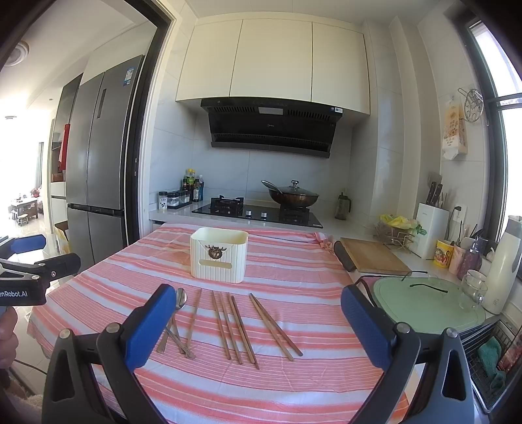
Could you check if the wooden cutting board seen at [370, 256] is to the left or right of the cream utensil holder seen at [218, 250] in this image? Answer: right
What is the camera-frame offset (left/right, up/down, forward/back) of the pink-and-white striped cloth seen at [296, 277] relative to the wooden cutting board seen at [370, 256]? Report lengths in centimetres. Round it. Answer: 29 cm left, 5 cm down, 2 cm back
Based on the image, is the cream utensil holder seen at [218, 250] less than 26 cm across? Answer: yes
